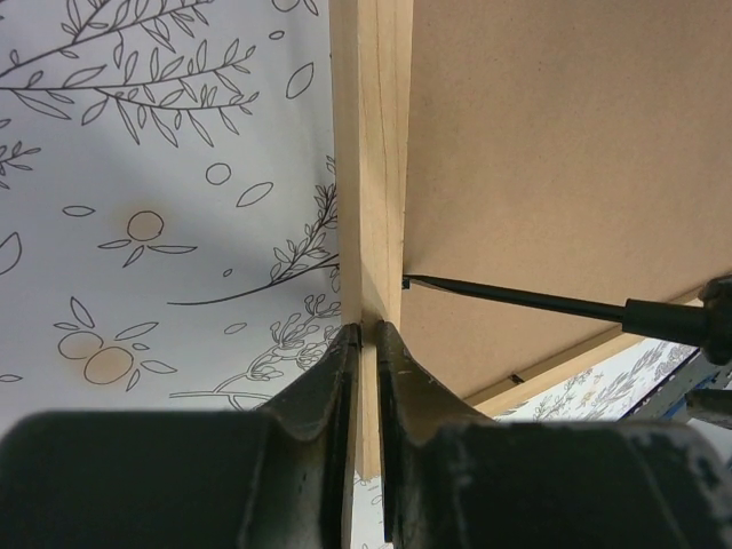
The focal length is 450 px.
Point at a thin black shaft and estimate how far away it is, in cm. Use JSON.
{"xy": [567, 305], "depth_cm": 11.9}
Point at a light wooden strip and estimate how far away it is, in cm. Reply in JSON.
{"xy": [370, 29], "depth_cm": 10.6}
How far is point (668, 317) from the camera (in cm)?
10.2
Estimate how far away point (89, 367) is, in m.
0.121
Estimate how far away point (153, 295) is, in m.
0.121
